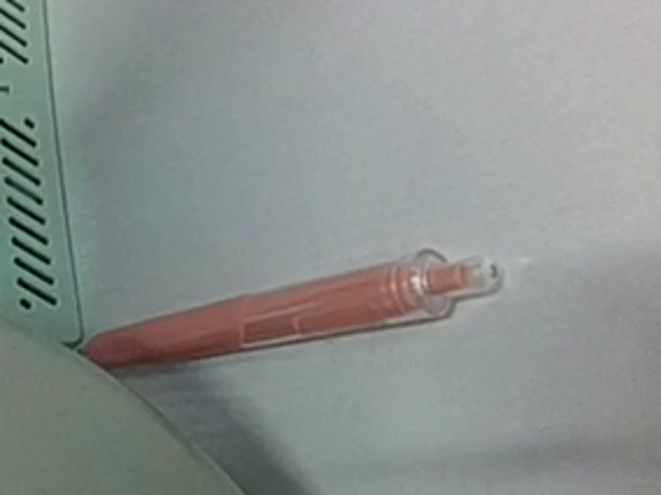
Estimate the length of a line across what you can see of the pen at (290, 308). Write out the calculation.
True size ~ 1.1 cm
Edge pixels: (286, 286), (298, 341)
Size in the image = sqrt((298 - 286)**2 + (341 - 286)**2) = 56 px
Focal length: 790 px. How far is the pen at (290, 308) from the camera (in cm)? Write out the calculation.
Depth = focal length * true size / size in the image = 790 * 1.1 / 56 = 15.5 cm
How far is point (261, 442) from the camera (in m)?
0.18
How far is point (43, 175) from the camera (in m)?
0.24
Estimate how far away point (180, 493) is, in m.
0.14
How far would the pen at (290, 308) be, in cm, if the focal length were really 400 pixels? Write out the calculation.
Depth = focal length * true size / size in the image = 400 * 1.1 / 56 = 7.9 cm
